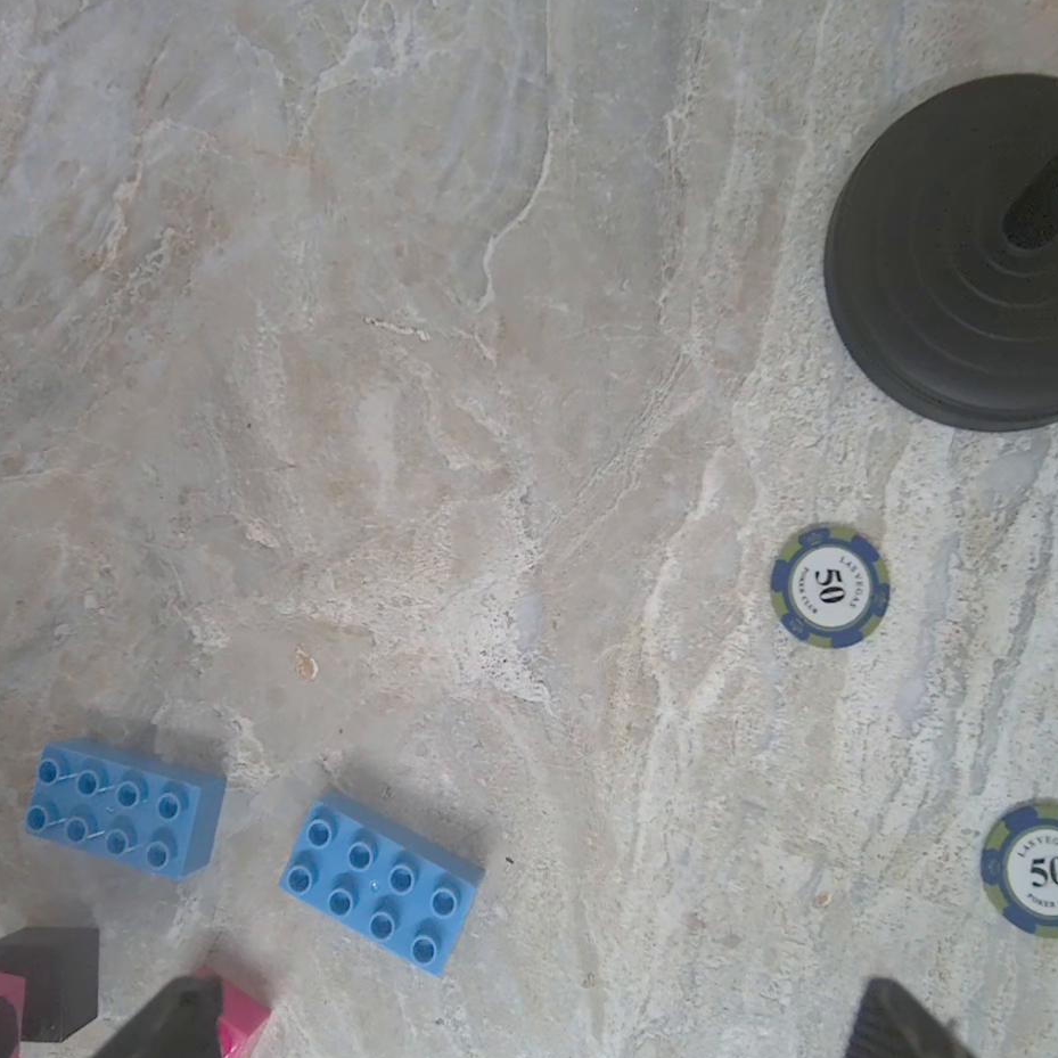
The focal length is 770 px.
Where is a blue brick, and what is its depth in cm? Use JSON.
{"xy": [374, 877], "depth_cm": 26.5}
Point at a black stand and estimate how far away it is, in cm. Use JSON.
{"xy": [1005, 279], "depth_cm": 25.5}
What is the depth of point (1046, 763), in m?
0.261
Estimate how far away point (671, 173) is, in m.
0.293
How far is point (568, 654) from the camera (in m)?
0.283
